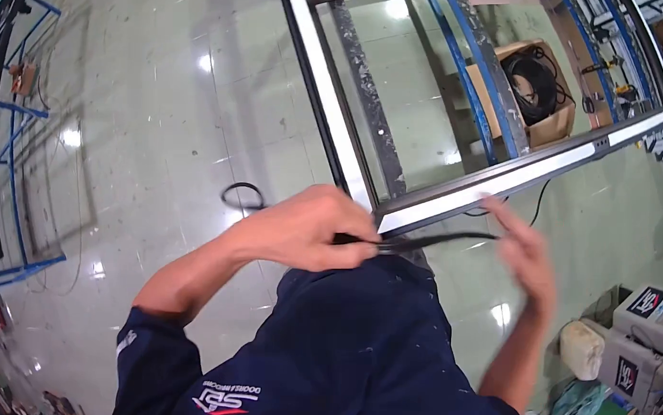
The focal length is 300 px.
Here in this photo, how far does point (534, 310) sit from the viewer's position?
32.1cm

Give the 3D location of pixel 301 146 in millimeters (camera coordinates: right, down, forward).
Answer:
(-154, -302, 1444)

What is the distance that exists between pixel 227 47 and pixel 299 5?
3.635 feet

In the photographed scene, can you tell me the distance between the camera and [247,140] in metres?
1.429

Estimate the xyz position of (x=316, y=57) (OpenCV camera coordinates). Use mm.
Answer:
(-37, -315, 564)

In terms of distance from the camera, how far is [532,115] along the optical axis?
1189mm

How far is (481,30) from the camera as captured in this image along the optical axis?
1.935 ft

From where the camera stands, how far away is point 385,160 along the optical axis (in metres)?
0.618

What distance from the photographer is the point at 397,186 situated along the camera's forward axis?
0.620 meters

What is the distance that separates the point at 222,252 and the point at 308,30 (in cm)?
52.0

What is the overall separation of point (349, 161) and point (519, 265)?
1.220 feet

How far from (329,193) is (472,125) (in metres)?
1.396

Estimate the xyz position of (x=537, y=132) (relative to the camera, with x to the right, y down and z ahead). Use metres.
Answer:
(1.000, -0.357, 1.148)

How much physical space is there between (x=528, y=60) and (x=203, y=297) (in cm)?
184.0

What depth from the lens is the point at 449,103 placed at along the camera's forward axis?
136.3cm

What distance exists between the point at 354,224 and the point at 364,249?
1.09 inches

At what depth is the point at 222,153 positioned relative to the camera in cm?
144.4

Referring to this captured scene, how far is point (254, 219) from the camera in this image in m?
0.269
